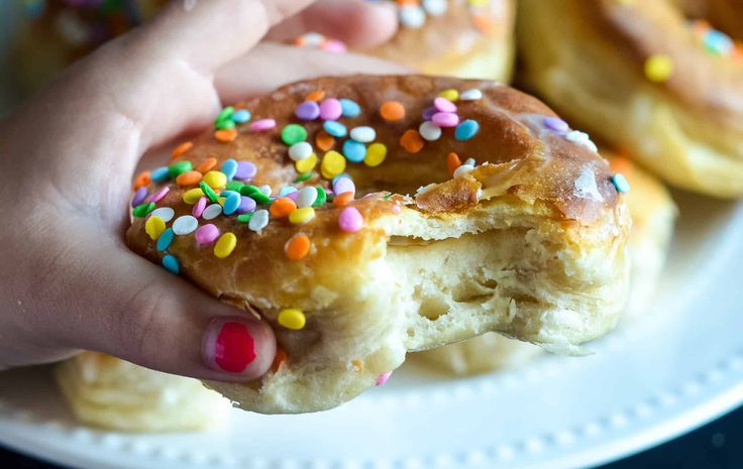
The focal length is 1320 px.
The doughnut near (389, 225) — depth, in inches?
It's roughly 7.9 in from the lens.
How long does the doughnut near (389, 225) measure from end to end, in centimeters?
Best guess, 8.0 cm.
